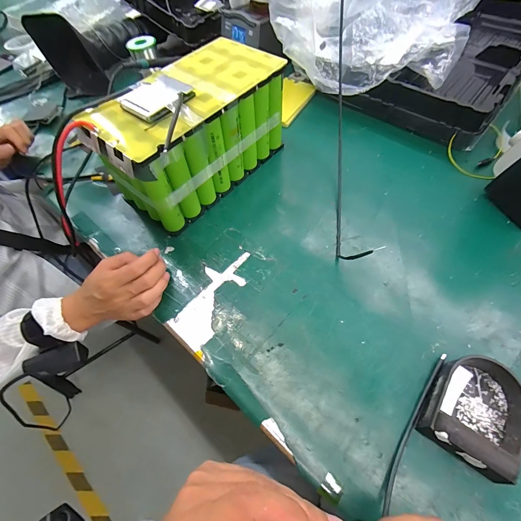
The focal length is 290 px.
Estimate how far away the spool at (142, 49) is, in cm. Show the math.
Endpoints: (126, 47), (156, 47)
True size ≈ 7.1 cm
Size in the image = 156 - 126 = 30 px
Distance = focal length * true size / size in the image = 290 * 7.1 / 30 = 68.6 cm
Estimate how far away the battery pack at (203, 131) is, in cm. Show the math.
Endpoints: (118, 187), (284, 58)
True size ≈ 33.0 cm
Size in the image = sqrt((284 - 118)^2 + (187 - 58)^2) = 210 px
Distance = focal length * true size / size in the image = 290 * 33.0 / 210 = 45.6 cm
